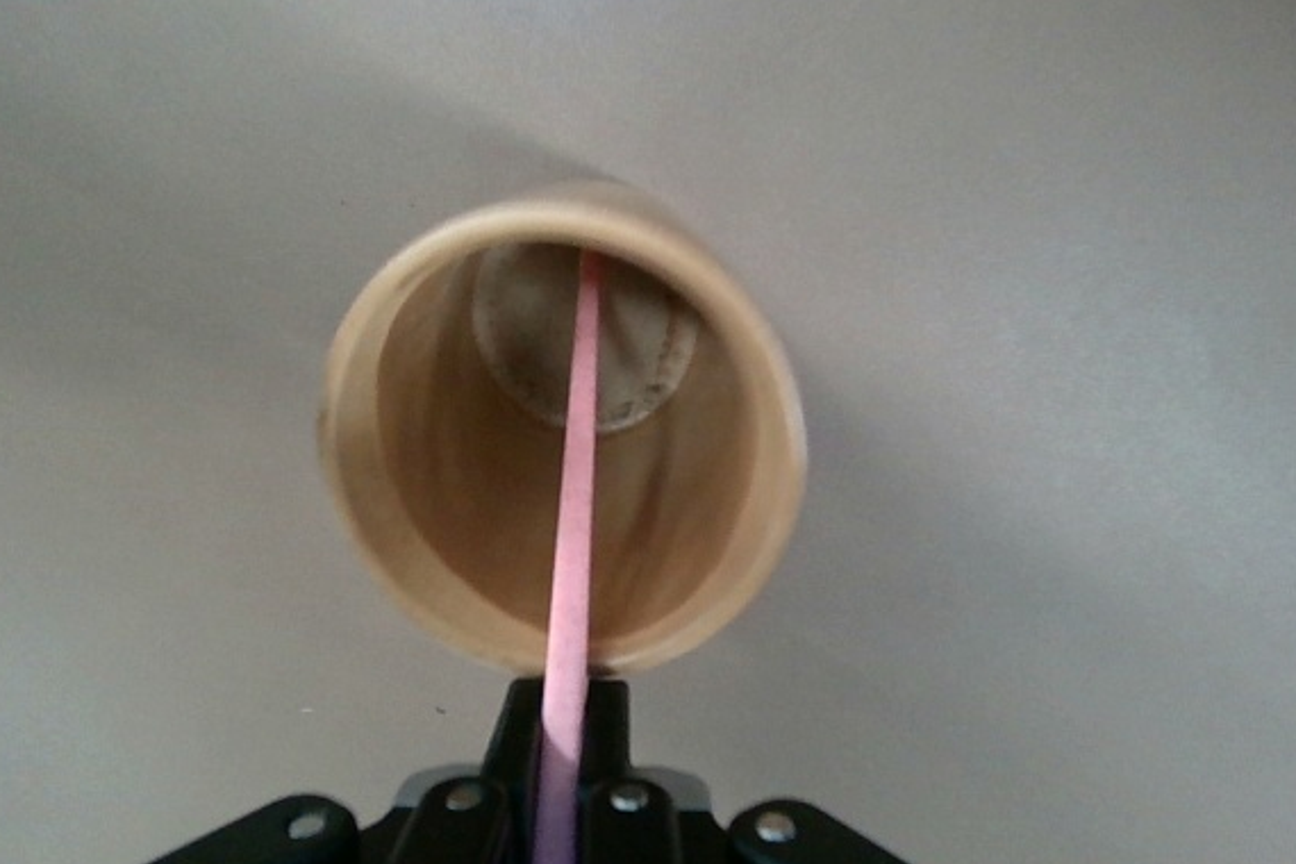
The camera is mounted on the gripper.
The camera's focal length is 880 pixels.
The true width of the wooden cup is eight centimetres.
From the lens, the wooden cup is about twenty-one centimetres away.
